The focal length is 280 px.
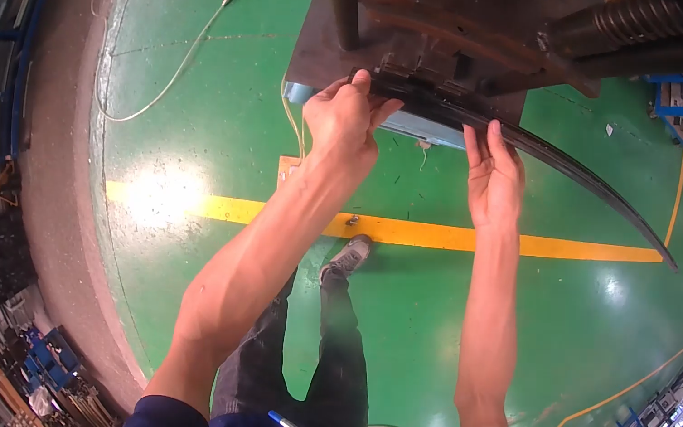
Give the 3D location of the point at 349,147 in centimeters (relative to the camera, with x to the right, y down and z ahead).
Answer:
(0.6, -5.4, 22.3)

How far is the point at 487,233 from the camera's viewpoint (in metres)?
0.29

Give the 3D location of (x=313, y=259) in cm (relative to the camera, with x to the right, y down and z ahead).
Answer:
(-11.7, 18.9, 114.5)

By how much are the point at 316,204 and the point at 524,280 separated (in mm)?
1343

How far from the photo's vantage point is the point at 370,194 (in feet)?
3.53

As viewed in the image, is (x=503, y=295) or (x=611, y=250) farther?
(x=611, y=250)

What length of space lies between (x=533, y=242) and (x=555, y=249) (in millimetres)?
146

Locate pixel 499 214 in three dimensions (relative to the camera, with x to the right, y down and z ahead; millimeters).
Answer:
(176, 2, 275)

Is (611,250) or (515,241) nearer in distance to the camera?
(515,241)

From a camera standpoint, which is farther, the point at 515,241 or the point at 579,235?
the point at 579,235

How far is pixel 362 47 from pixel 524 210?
1075 millimetres

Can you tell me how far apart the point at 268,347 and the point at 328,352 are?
181 mm

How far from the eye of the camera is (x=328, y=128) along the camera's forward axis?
223 millimetres

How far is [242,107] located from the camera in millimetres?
977

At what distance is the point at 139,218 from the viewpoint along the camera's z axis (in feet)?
3.63

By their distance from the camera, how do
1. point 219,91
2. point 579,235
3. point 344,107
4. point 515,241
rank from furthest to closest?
point 579,235
point 219,91
point 515,241
point 344,107

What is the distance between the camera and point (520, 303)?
119.9cm

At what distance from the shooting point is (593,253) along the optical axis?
995 mm

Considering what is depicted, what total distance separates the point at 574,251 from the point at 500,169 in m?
1.25

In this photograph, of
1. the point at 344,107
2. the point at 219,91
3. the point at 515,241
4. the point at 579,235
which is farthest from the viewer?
the point at 579,235

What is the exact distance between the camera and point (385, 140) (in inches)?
38.68

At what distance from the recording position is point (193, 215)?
3.657 ft

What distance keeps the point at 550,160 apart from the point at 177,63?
129.8 cm
